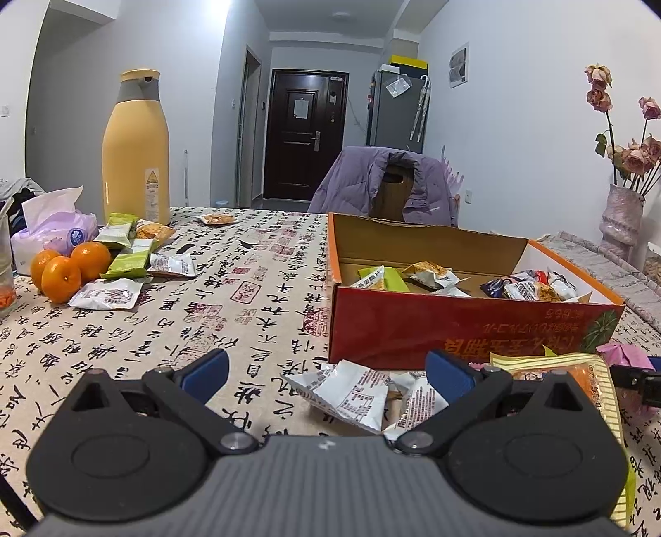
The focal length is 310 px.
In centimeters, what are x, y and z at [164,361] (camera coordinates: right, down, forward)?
(-12.6, 6.6, 20.7)

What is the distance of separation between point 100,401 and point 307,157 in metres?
4.709

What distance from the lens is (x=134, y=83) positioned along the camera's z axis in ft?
1.254

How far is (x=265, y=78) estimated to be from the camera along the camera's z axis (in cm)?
370.2

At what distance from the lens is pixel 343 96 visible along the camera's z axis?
4.046 metres

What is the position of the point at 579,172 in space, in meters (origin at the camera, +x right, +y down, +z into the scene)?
(0.945, -0.390, 0.826)

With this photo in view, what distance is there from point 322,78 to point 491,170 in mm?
3495

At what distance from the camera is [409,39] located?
279.3 cm

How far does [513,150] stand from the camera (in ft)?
4.227

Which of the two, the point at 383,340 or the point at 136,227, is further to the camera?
the point at 136,227

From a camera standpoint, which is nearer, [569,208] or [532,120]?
[569,208]

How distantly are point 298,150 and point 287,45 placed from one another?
171.0 centimetres

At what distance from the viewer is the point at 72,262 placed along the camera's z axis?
25.5 centimetres

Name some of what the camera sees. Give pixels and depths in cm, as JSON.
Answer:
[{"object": "tall yellow bottle", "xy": [137, 148], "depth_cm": 42.1}]

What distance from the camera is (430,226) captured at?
0.406 metres

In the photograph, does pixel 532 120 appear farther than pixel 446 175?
No

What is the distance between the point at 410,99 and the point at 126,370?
317.2 cm

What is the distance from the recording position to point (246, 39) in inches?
100.63
